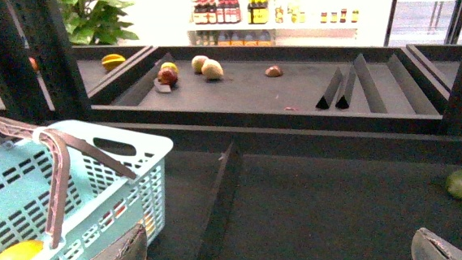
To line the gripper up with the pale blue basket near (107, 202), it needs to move 201 mm left.
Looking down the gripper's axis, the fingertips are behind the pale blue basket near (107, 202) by 267 mm.
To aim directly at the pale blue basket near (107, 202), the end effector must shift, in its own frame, down.
